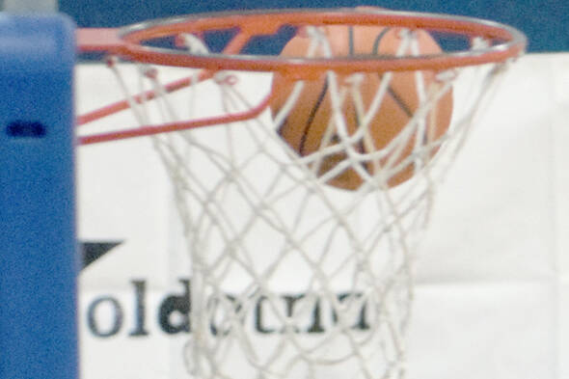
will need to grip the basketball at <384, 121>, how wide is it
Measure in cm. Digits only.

23.4

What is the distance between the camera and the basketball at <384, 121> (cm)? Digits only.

146.2

